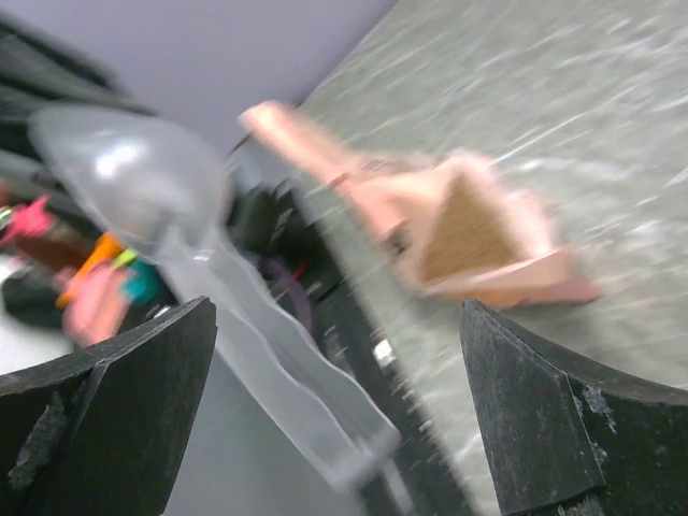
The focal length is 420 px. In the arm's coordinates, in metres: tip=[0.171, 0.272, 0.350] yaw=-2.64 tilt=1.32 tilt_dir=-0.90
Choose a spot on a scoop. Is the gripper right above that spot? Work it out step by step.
Scoop: at (142, 174)
Going straight down, the gripper lands at: (543, 385)
Error right in the picture ≈ -0.071 m
Error up in the picture ≈ 0.058 m
Picture right, in the arm's axes = (cos(yaw), sin(yaw)) = (cos(-2.64), sin(-2.64)) = (-0.877, -0.481)
Picture up, in the arm's axes = (-sin(yaw), cos(yaw)) = (0.481, -0.877)
Move = error right * picture right + error up * picture up = -0.071 * (-0.877, -0.481) + 0.058 * (0.481, -0.877) = (0.090, -0.017) m
New position = tip + move = (0.171, 0.272) + (0.090, -0.017) = (0.261, 0.255) m
Distance to move = sqrt(0.090^2 + (-0.017)^2) = 0.092 m
Lined up (within 0.02 m)? 0.092 >= 0.02, so no
